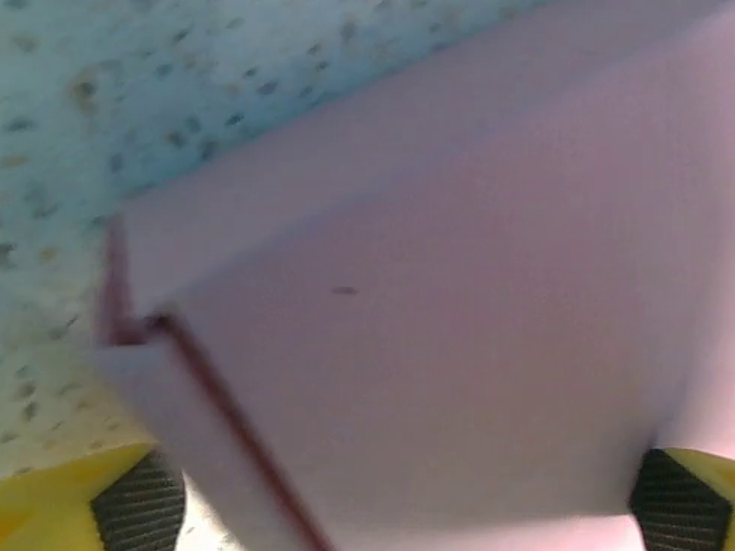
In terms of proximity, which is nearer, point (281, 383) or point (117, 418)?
point (281, 383)

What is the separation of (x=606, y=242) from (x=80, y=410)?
8.3cm

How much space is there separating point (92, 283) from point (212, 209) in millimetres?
29

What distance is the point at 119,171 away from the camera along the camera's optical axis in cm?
8.4

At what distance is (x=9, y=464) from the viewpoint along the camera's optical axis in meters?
0.094

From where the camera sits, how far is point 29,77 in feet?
0.248

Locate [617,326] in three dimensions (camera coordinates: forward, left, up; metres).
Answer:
(0.078, -0.034, -0.007)

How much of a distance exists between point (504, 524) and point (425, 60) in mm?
73

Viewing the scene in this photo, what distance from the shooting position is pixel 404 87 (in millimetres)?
85

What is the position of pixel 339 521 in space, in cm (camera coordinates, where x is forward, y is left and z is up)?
(7.3, 0.3, -3.1)

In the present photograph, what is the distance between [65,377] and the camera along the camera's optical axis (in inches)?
3.62

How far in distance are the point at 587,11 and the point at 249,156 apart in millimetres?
55

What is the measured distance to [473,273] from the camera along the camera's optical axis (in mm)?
67

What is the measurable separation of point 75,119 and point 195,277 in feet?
0.124

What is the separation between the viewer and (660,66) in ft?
0.216

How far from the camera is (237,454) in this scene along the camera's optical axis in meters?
0.065

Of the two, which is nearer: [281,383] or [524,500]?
[281,383]

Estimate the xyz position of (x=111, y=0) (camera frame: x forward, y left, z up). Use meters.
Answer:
(0.076, 0.033, 0.035)

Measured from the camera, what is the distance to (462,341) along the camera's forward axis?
2.73 inches

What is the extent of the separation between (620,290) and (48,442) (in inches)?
3.51

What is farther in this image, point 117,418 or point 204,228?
point 117,418
